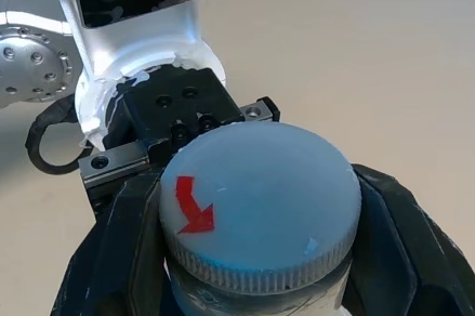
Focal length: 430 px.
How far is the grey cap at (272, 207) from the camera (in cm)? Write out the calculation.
True size ~ 4.8 cm
Edges: (160, 207), (359, 207)
Size in the image = 359 - 160 = 199 px
Depth = focal length * true size / size in the image = 430 * 4.8 / 199 = 10.4 cm
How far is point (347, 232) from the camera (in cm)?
9.8
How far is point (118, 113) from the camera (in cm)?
16.6
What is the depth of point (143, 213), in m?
0.10
